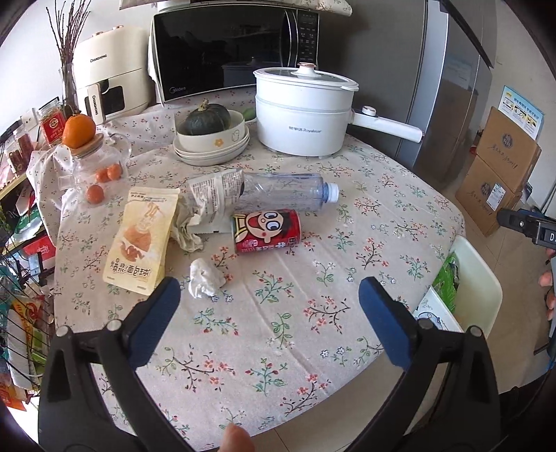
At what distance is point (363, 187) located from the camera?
1.298 feet

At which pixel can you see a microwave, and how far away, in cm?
(233, 49), 40.8 cm

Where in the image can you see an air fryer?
[104, 84]

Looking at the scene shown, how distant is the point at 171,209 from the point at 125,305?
0.147 meters

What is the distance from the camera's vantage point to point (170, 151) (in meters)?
0.484

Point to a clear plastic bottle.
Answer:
(281, 192)

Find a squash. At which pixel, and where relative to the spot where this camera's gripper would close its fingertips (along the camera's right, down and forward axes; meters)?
[209,127], offset (-0.120, -0.218, 0.258)

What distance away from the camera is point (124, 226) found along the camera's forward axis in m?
0.255

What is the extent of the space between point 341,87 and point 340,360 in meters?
0.428

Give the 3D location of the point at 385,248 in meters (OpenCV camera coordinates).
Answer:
(0.178, 0.045, 0.291)

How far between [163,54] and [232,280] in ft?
1.656

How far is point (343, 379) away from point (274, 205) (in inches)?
9.88

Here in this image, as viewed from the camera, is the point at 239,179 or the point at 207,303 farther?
the point at 239,179

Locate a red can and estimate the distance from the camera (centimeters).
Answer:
(267,230), 26.0 centimeters

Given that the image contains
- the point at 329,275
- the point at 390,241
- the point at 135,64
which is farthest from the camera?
the point at 135,64

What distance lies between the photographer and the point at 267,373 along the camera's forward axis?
0.589 feet

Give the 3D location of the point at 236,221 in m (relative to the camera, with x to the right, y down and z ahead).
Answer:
(-0.040, 0.003, 0.261)

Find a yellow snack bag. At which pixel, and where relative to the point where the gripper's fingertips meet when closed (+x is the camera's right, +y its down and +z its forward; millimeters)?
[141,240], offset (-167, -7, 114)

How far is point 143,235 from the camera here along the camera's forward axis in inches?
9.70

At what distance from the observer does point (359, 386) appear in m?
0.168

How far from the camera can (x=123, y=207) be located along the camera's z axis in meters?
0.345

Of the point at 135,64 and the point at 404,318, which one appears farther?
the point at 135,64

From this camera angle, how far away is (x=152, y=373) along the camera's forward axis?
0.165m
